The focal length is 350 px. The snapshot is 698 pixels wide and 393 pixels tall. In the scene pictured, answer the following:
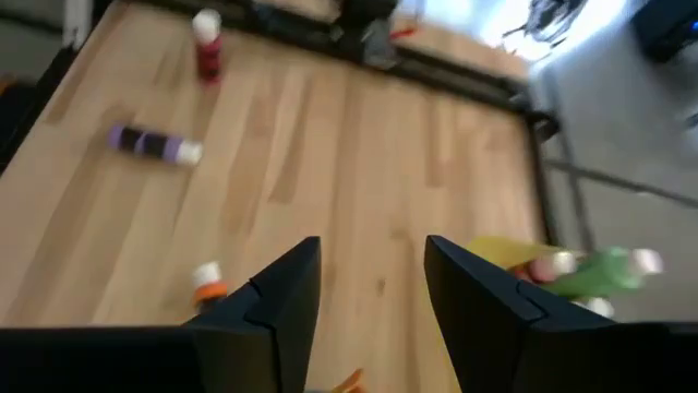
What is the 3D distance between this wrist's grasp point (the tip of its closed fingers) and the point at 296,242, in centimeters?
34.9

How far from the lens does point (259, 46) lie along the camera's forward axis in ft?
1.874

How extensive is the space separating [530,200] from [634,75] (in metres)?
2.860

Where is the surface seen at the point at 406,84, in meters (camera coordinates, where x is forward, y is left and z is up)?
(0.632, -0.105, 0.191)

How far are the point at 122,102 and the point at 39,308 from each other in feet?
0.852

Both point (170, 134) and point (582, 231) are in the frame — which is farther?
point (582, 231)

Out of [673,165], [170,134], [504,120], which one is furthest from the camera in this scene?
[673,165]

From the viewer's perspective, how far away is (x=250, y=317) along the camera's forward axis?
6.2 cm

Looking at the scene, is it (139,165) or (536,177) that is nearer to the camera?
(139,165)

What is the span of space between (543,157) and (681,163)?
247.3cm

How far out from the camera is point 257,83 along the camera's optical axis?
538mm

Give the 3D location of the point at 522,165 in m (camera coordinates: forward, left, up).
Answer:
(0.629, -0.312, 0.048)

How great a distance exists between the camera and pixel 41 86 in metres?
0.438

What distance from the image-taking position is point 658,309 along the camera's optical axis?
66.96 inches

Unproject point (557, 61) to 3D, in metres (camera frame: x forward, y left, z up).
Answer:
(2.405, -1.437, 0.891)

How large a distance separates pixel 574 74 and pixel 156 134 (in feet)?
9.015

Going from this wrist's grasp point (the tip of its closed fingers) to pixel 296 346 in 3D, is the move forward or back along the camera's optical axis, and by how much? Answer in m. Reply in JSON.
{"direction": "back", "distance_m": 0.033}

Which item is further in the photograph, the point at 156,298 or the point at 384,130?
the point at 384,130

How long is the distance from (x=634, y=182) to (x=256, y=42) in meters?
2.380

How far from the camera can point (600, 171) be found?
2.026m

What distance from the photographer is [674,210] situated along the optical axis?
206.8 cm

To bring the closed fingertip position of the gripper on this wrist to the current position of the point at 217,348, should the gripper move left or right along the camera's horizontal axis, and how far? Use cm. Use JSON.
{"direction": "left", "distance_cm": 2.6}

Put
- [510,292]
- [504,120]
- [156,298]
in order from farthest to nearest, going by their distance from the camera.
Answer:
[504,120] > [156,298] > [510,292]

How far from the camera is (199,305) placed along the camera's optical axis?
0.365 meters

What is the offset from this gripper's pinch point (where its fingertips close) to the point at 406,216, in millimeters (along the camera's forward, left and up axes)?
(402, -74, -16)

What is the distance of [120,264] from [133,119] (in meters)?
0.190

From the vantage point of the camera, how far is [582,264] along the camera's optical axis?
16.99 inches
